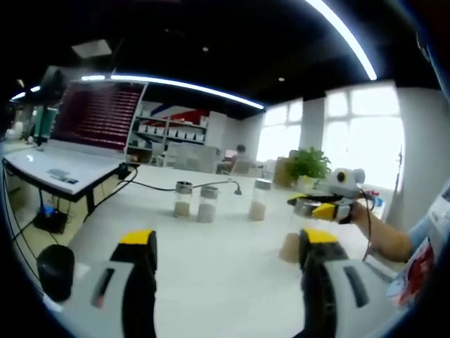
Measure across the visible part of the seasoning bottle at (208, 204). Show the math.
Real size ≈ 4.3 cm
Edges: (199, 203), (216, 205)
Size in pixels = √((216 − 199)² + (205 − 203)²) = 17 px
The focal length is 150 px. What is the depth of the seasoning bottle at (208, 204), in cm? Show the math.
Depth = focal length × real size / size in pixels = 150 × 4.3 / 17 = 37.9 cm
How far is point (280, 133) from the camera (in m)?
3.74
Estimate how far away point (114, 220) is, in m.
0.24
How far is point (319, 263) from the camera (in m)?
0.06
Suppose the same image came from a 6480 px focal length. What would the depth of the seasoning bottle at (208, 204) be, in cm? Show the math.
Depth = focal length × real size / size in pixels = 6480 × 4.3 / 17 = 1639.1 cm
